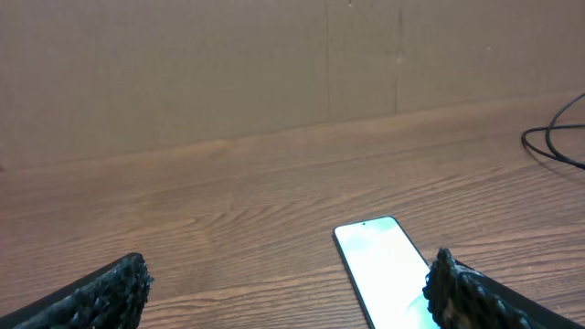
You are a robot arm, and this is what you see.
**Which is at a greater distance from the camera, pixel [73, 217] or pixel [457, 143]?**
It's pixel [457, 143].

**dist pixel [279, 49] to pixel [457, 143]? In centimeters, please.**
Best guess: 36.3 cm.

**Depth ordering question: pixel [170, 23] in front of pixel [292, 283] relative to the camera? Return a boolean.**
false

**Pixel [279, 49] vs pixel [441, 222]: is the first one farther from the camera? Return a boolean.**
true

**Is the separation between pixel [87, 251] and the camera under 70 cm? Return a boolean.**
true

